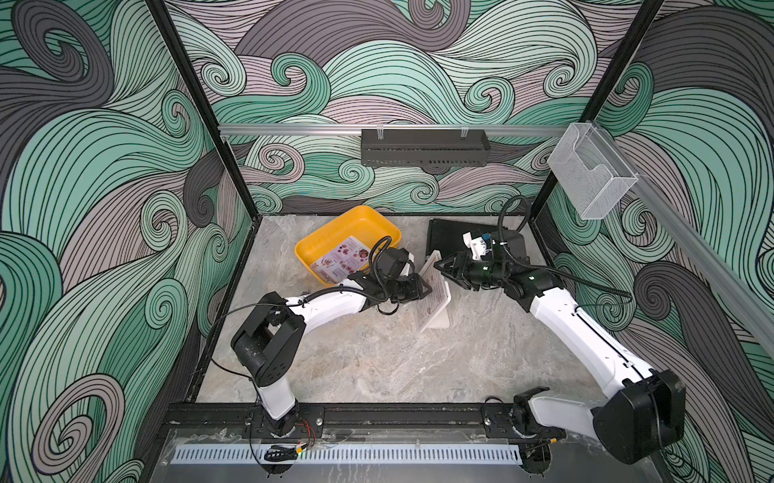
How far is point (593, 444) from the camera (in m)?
0.72
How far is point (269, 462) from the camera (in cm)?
70.1
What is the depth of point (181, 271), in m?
0.83
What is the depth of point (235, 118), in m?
0.95
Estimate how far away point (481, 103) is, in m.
0.93
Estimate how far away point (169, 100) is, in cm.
78.7
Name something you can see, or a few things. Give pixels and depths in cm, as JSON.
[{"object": "white slotted cable duct", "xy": [216, 455], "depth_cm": 70.6}, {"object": "black base mounting rail", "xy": [338, 418], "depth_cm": 76.5}]
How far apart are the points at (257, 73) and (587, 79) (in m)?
0.97
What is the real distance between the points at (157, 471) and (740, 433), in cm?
122.5
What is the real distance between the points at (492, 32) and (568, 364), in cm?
94.9
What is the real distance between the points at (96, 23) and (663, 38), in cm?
125.8
